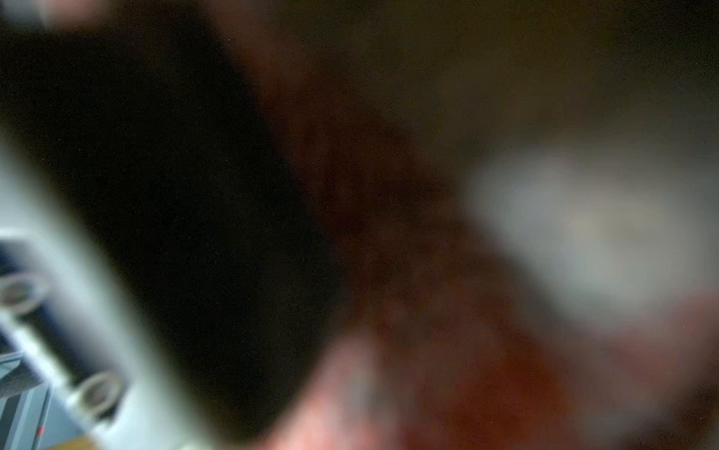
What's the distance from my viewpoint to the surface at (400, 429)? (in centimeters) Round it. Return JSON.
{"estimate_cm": 6}
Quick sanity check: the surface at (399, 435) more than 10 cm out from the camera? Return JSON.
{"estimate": false}
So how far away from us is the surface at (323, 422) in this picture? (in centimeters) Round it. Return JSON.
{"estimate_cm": 6}
